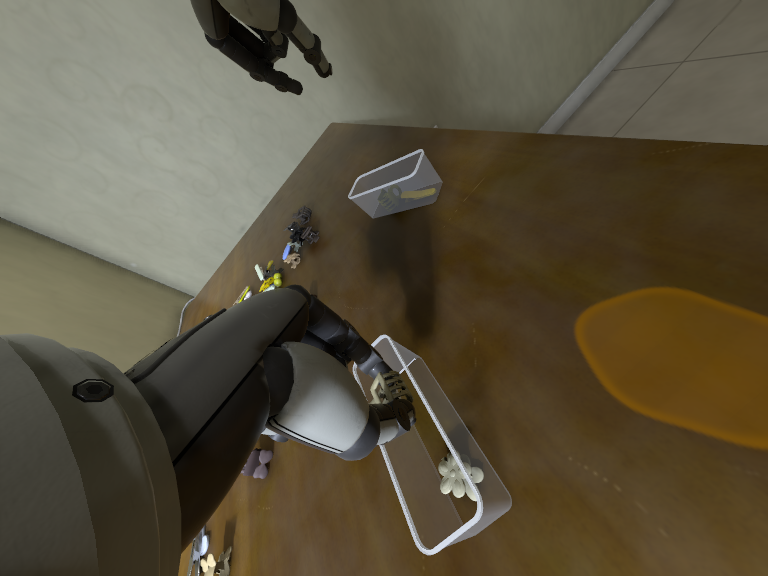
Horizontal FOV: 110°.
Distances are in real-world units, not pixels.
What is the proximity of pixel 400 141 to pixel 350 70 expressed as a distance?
57.9 centimetres

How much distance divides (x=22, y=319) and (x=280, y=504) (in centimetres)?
67.1

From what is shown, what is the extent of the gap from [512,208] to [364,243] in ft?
0.57

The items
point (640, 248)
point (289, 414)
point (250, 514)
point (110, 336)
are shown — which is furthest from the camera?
point (110, 336)

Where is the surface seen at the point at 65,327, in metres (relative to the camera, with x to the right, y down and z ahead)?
(-0.649, 0.080, 0.551)

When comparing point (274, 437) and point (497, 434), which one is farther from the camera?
point (497, 434)

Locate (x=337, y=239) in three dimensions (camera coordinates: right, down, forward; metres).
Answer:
(-0.066, -0.069, 0.384)

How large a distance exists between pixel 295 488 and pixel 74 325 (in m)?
0.68

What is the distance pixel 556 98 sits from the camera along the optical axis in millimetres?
1125

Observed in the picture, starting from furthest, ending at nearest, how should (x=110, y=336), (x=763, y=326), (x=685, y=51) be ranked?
(x=685, y=51) > (x=110, y=336) > (x=763, y=326)

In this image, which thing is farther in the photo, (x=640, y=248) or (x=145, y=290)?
(x=145, y=290)

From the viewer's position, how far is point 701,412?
0.11 meters

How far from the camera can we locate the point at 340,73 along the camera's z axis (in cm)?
78.0

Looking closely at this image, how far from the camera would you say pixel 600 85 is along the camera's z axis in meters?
1.16

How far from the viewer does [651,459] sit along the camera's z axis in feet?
0.36

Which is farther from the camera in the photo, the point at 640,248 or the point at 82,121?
the point at 82,121

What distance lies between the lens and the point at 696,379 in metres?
0.11

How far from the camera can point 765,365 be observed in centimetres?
10.2

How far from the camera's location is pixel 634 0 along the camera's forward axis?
3.457ft

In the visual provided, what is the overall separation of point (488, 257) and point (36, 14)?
97.7 centimetres

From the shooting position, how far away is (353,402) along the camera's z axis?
8.3 centimetres

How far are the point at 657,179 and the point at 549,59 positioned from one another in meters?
1.28

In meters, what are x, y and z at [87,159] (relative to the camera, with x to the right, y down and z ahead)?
(-0.719, -0.312, 0.656)
